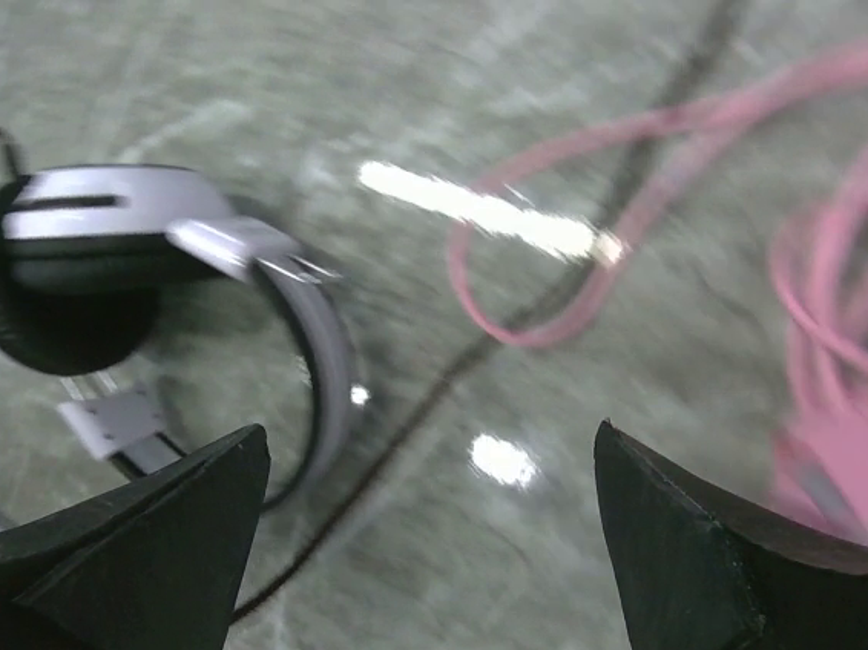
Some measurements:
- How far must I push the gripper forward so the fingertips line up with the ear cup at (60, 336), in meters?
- 0.114 m
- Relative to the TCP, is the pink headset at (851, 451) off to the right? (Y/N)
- Y
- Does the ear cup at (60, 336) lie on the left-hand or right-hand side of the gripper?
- left
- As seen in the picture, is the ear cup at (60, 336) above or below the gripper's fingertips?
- above
